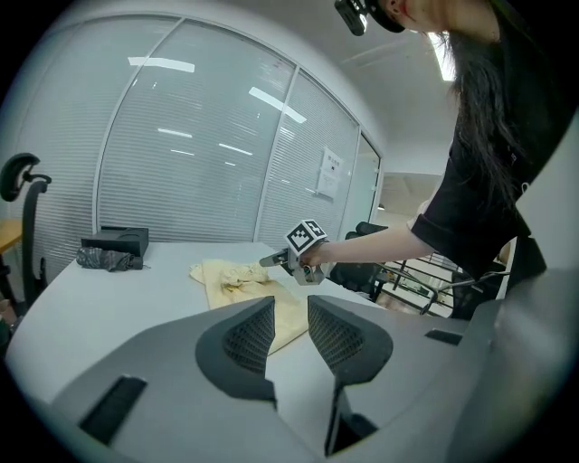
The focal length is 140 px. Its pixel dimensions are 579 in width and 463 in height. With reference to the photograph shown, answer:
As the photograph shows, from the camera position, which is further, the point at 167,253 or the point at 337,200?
the point at 337,200

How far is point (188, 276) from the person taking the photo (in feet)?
1.280

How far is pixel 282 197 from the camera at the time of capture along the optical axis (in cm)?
105.4

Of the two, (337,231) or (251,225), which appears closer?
(251,225)

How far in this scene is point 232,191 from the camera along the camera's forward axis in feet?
2.702

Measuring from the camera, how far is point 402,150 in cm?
185.2

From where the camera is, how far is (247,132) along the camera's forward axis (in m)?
0.766

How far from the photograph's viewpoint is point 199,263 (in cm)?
48.5

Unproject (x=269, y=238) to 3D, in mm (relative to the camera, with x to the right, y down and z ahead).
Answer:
(-162, 54, 1065)

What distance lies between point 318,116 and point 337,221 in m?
1.138

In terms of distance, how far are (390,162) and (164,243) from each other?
3.178 m

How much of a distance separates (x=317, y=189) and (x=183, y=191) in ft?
3.505

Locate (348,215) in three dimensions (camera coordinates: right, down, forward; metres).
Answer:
(0.770, -0.207, 1.694)

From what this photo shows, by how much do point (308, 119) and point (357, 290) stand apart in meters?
1.659

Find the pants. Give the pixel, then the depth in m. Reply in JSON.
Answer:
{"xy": [242, 278], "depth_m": 0.404}

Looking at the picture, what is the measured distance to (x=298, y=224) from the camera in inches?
13.29

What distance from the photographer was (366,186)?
1929mm

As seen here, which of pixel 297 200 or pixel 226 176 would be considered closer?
pixel 226 176
